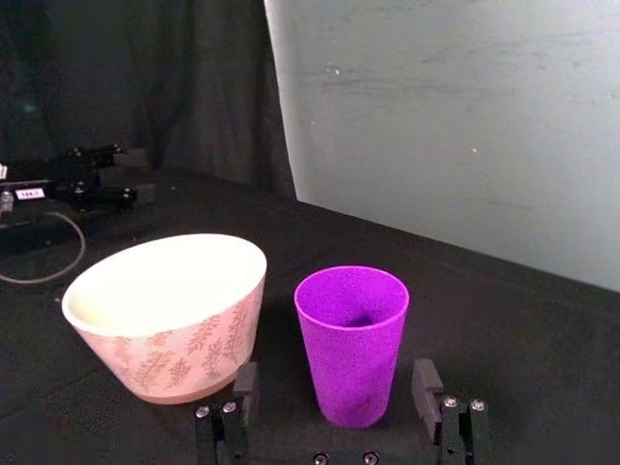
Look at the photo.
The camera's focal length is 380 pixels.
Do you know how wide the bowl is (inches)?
4.5 inches
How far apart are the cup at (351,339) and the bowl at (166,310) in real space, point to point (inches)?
7.5 inches
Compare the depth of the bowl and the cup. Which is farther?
the bowl
